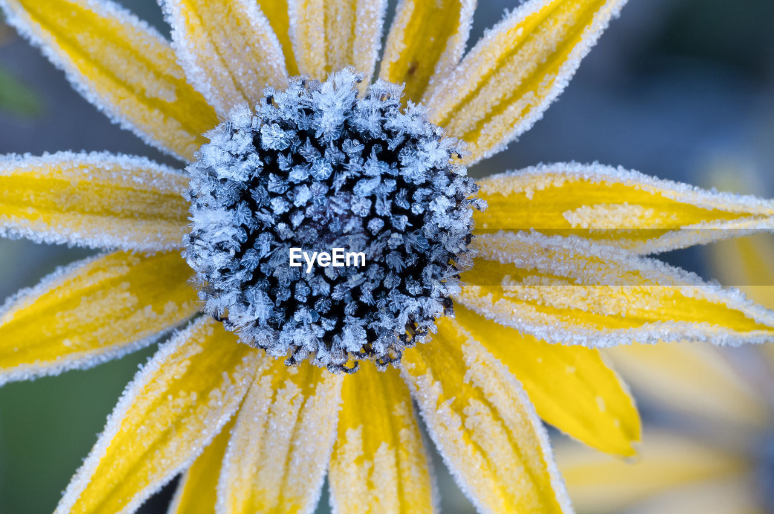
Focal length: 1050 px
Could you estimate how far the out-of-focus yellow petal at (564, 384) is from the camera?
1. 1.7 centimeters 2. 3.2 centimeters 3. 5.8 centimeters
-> 3. 5.8 centimeters
